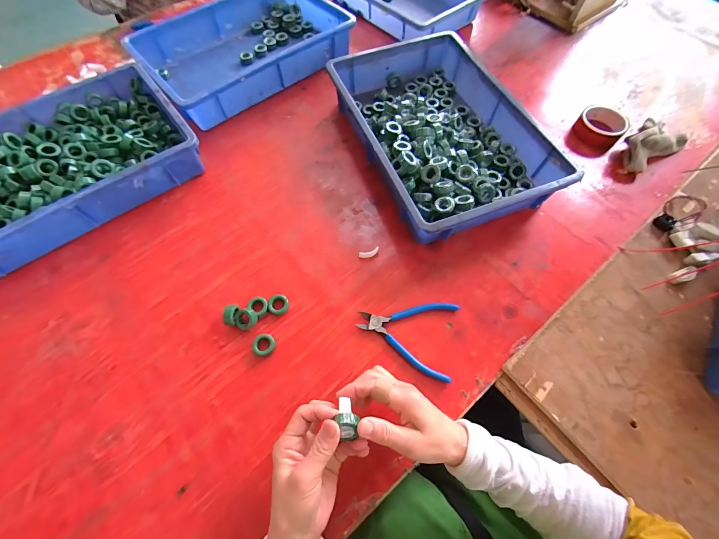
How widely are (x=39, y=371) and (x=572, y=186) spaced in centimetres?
91.2

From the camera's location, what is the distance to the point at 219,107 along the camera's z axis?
1.989 ft

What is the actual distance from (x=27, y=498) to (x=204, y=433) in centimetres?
20.4

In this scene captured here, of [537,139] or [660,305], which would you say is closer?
[660,305]

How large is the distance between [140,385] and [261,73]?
1.985 ft

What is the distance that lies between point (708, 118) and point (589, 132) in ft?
0.89

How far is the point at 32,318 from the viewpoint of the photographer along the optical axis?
18.04 inches

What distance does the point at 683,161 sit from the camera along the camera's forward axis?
1.904ft

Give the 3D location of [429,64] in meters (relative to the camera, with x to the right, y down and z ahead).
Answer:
(0.158, -0.461, 0.677)

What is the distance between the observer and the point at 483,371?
1.408ft

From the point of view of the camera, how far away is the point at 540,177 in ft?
1.77

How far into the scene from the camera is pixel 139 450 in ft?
1.26

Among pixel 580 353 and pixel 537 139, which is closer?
pixel 580 353

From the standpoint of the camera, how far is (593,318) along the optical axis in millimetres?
447

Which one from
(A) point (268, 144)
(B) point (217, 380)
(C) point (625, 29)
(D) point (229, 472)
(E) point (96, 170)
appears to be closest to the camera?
(D) point (229, 472)

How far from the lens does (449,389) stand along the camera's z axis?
417 mm

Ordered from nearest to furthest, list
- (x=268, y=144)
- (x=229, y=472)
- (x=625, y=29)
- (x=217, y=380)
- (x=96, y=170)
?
(x=229, y=472) → (x=217, y=380) → (x=96, y=170) → (x=268, y=144) → (x=625, y=29)

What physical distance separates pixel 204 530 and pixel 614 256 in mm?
692

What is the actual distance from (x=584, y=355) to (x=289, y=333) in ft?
1.38

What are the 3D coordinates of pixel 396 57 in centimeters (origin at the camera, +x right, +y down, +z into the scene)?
(7.9, -44.9, 64.0)

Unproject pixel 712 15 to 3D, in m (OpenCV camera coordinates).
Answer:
(0.881, -0.636, 0.754)

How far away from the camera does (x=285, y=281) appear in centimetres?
48.2

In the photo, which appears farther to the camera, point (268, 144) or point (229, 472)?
point (268, 144)
